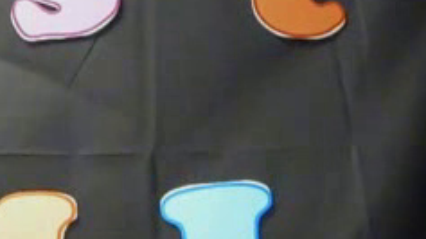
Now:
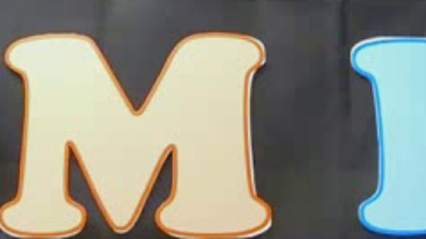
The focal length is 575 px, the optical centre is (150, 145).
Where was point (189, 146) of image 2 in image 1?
out of view
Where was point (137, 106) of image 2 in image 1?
out of view
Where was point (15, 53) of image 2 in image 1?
out of view
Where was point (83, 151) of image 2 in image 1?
out of view
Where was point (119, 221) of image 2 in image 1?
out of view
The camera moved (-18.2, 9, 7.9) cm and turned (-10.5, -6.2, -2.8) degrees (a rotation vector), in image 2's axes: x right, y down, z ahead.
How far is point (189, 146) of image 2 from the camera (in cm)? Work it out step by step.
Same point in image 1: out of view, so can't triangulate
Depth by eye ≈ 76.9 cm
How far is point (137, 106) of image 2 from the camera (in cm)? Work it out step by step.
Same point in image 1: out of view, so can't triangulate
Depth by eye ≈ 77.7 cm
